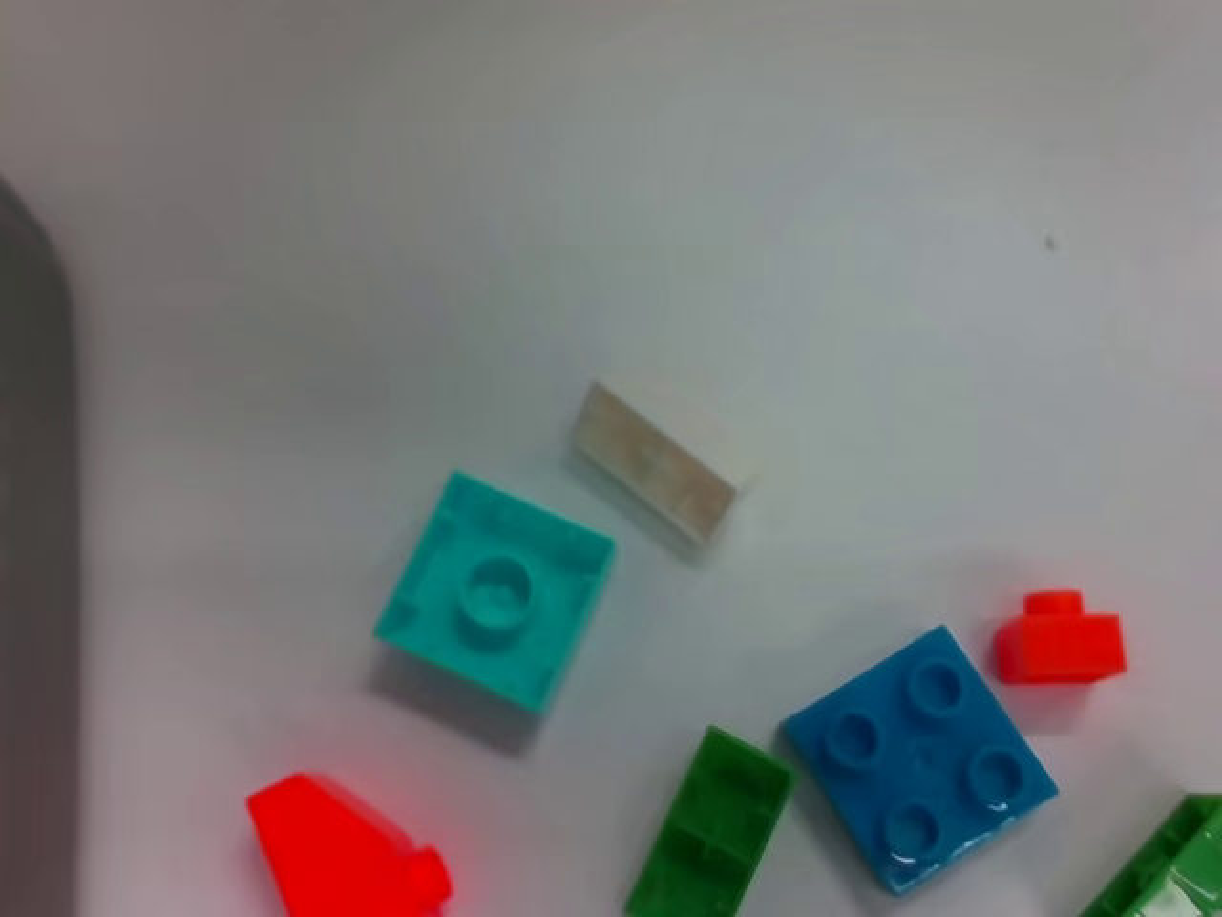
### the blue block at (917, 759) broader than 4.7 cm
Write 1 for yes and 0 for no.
0

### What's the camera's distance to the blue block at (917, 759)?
Roughly 18.4 cm

